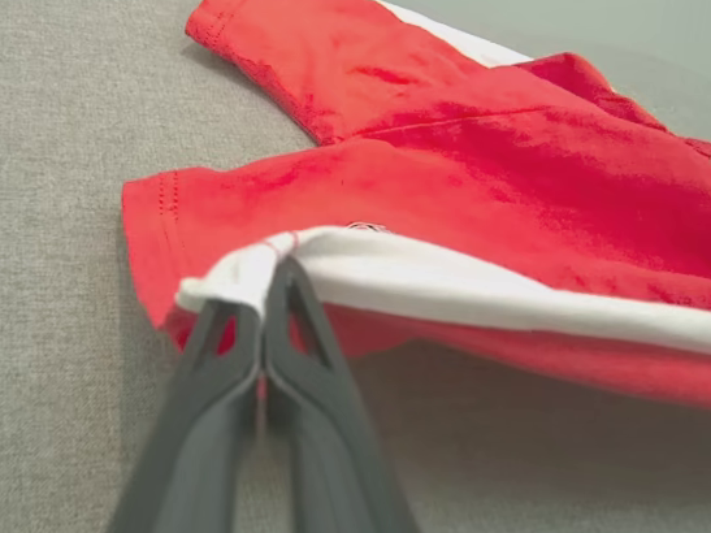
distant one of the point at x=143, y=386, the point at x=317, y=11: the point at x=317, y=11
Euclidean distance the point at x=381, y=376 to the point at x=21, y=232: 131 millimetres
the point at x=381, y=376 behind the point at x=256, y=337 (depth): 141 millimetres
